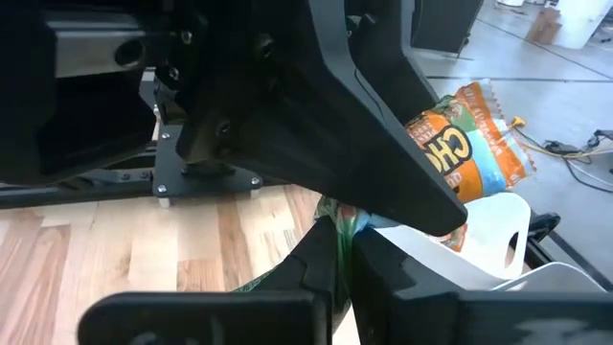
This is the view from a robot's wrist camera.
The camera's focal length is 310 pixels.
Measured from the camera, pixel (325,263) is 7 cm away.
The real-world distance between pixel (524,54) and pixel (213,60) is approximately 549 cm.
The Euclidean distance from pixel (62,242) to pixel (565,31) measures 569 cm.
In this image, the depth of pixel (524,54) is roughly 430 cm.
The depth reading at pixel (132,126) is 8 cm.
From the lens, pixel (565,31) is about 413 cm away.
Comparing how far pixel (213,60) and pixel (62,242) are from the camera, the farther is pixel (62,242).
